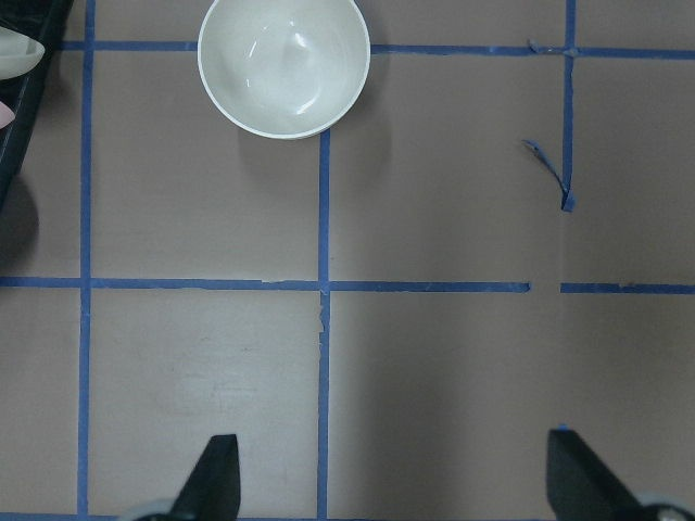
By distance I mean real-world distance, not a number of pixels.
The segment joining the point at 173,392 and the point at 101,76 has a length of 0.324 m.
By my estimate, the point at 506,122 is 0.503 m from the camera.
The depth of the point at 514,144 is 0.503 m.
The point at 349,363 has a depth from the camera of 0.504 m.
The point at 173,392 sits 0.504 m from the camera.
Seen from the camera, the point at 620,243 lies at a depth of 0.504 m.
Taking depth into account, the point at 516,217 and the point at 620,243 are 0.108 m apart.
